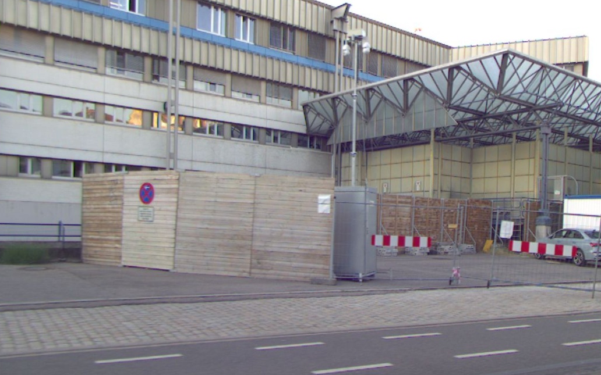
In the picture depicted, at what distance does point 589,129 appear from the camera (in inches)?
1373

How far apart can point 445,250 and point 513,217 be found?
452cm

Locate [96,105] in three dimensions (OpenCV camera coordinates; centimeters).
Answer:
(-1063, -409, 3134)

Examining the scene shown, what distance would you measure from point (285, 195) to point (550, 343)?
25.8 ft

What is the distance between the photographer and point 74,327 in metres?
8.21

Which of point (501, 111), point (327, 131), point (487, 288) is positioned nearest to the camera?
point (487, 288)

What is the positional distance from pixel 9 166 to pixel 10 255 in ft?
48.2

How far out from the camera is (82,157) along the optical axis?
101 ft

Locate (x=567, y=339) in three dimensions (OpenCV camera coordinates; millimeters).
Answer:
(3822, 2089, 7830)

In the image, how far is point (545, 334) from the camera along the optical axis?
8.37m

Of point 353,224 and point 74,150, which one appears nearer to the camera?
point 353,224

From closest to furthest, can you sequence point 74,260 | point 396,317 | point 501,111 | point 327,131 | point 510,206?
point 396,317
point 74,260
point 510,206
point 501,111
point 327,131

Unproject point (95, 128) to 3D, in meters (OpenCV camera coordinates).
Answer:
(-10.59, -2.88, 31.01)

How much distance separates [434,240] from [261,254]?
13873 millimetres

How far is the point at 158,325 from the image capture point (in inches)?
335

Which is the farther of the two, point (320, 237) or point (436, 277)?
point (436, 277)

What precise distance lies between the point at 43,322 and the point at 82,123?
23972 millimetres

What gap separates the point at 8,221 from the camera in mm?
20169

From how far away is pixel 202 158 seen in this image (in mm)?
34482

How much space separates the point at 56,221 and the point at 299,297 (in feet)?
42.9

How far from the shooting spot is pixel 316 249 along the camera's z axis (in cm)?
1403

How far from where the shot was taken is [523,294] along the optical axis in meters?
13.5

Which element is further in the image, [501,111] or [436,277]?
[501,111]
